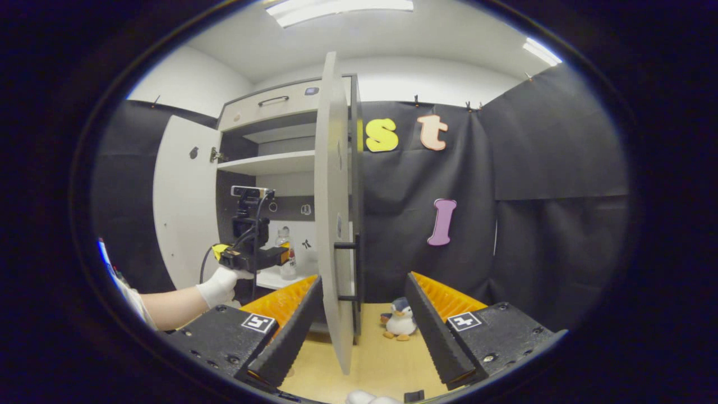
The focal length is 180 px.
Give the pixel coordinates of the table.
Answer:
(381, 365)

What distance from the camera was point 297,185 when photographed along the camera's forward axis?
0.75 meters

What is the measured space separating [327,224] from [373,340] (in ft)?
2.36

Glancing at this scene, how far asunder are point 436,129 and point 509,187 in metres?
0.58

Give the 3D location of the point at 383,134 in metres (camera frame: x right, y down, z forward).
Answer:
(0.142, -0.463, 0.940)

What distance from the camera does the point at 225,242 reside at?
0.52 meters

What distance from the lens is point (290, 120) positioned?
19.22 inches

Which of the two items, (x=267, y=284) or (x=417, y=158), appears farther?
(x=417, y=158)

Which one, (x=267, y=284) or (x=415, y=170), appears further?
(x=415, y=170)

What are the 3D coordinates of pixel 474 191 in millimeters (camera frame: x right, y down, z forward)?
(682, -97, 902)

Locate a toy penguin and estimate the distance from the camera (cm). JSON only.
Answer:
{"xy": [400, 320], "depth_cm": 56.8}

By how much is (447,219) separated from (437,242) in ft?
0.52

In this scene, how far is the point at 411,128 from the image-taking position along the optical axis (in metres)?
0.93

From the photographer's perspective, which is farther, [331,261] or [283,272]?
[283,272]

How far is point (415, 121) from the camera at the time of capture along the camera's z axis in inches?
36.51

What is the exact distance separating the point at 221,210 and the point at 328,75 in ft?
1.97

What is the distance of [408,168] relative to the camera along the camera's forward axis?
944mm

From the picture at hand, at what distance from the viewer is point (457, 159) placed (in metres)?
0.90

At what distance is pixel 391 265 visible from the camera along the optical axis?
0.97 m
